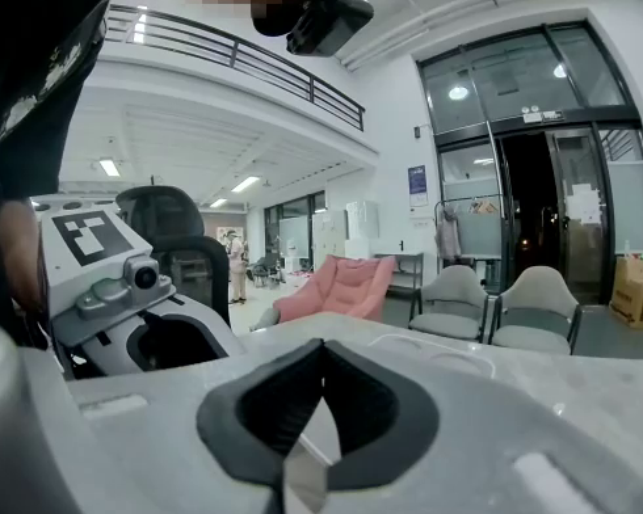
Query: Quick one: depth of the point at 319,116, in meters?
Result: roughly 2.30 metres
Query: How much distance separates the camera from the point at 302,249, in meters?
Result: roughly 5.44 metres
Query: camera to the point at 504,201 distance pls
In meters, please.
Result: roughly 2.22 metres
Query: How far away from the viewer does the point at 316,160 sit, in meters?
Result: roughly 3.76 metres
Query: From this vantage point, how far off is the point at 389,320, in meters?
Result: roughly 2.61 metres
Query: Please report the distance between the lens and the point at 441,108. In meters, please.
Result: roughly 2.64 metres
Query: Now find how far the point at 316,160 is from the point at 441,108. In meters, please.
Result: roughly 2.57 metres
